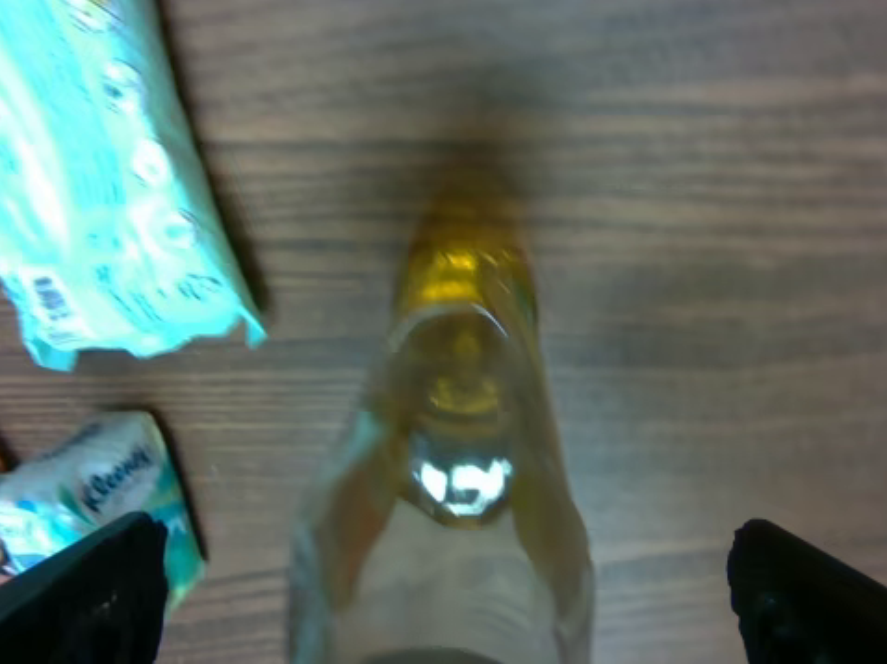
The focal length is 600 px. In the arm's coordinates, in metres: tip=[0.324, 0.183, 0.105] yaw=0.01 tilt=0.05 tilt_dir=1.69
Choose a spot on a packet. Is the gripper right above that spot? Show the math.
Packet: at (28, 86)
Where the gripper would land: (466, 309)
Offset right in the picture: about -0.115 m
Offset up in the picture: about 0.069 m
Picture right, in the arm's axes = (cos(yaw), sin(yaw)) = (cos(0.01), sin(0.01)) = (1.000, 0.010)
Picture up, in the arm's axes = (-sin(yaw), cos(yaw)) = (-0.010, 1.000)
Move = offset right * picture right + offset up * picture up = -0.115 * (1.000, 0.010) + 0.069 * (-0.010, 1.000) = (-0.116, 0.068) m
Goal = tip + move = (0.324, 0.183) + (-0.116, 0.068) = (0.208, 0.251) m
Distance to move = sqrt((-0.116)^2 + 0.068^2) = 0.134 m
Lined up (within 0.02 m)? 0.134 >= 0.02, so no
